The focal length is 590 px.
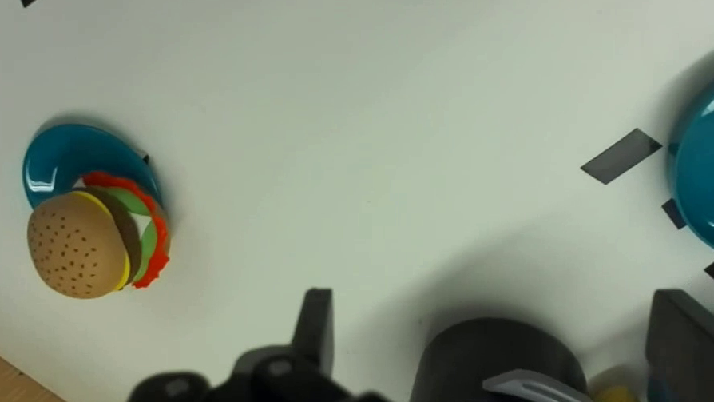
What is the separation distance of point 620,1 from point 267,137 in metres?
0.209

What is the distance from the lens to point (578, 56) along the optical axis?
314 millimetres

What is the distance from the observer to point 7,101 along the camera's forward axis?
39.1 cm

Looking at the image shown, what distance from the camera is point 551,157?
1.104 ft

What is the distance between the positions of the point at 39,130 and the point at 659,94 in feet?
1.244

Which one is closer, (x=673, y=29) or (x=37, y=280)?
(x=673, y=29)

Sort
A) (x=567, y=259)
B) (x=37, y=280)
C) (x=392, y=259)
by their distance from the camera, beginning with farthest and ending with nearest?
(x=37, y=280), (x=392, y=259), (x=567, y=259)

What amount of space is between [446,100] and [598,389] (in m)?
0.225

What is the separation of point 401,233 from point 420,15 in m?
0.131

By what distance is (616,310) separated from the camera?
1.198 ft

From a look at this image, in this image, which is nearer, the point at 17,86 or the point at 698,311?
the point at 698,311

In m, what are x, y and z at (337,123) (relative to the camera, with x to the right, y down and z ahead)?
(-0.011, -0.046, 0.354)

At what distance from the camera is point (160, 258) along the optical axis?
376 millimetres

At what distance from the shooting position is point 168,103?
0.370 metres

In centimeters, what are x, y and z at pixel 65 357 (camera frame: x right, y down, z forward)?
(-23.4, 12.6, 47.3)

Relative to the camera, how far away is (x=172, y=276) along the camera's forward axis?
42.1 centimetres

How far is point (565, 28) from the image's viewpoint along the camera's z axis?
31.0 cm

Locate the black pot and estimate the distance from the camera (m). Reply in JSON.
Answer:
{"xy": [492, 357], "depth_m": 0.326}
